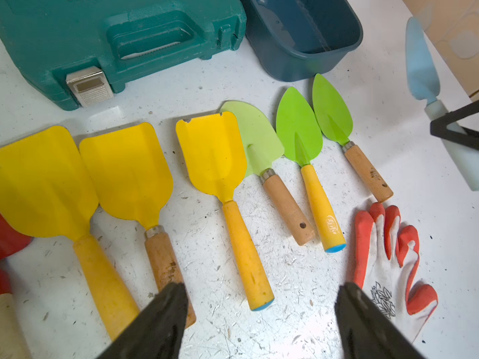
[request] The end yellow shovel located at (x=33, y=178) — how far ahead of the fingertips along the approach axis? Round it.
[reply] 5 in.
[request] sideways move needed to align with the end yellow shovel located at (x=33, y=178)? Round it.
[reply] Left by 8 in.
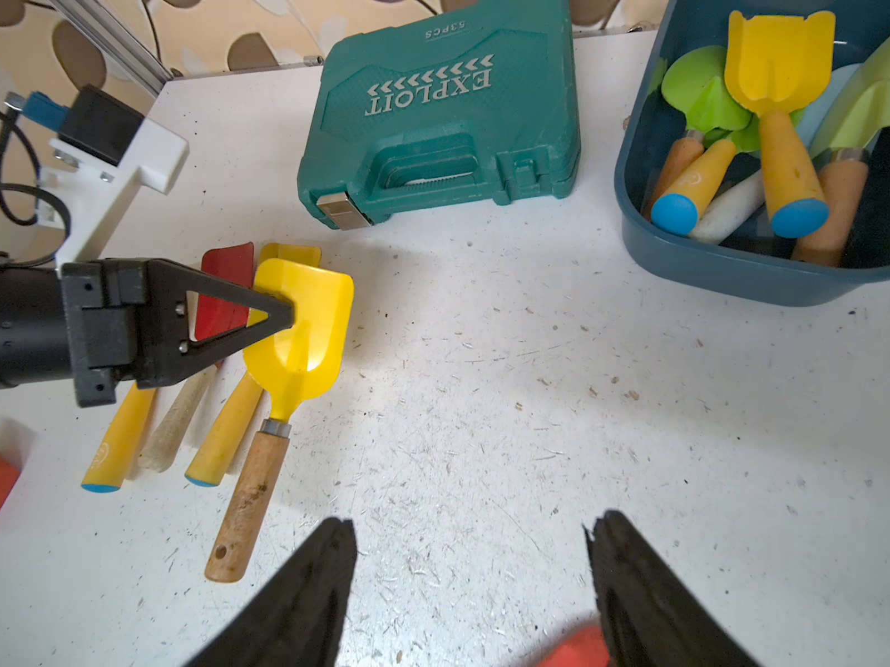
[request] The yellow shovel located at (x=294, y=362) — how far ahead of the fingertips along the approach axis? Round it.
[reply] 6 in.
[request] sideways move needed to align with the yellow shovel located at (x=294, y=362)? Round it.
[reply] Left by 5 in.
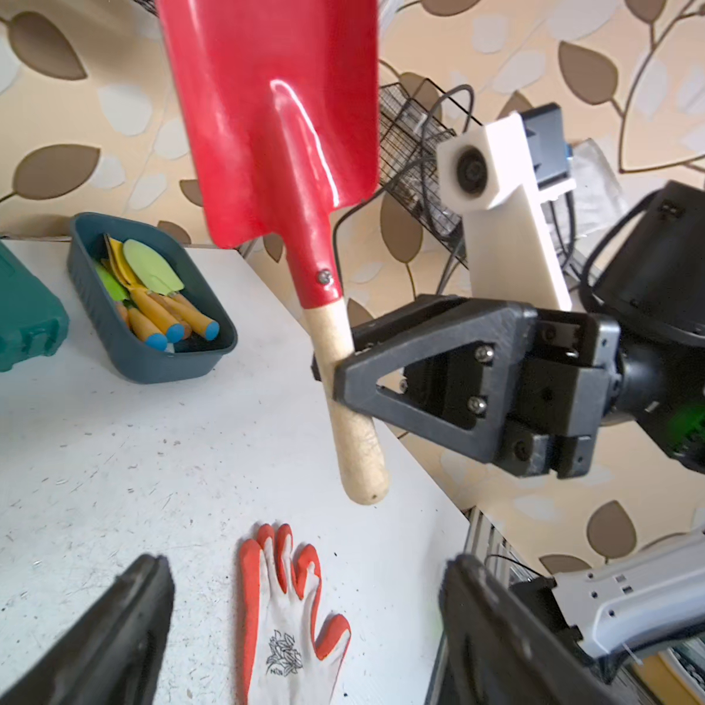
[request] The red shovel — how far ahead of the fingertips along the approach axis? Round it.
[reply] 4 in.
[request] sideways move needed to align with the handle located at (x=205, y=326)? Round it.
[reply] Left by 5 in.
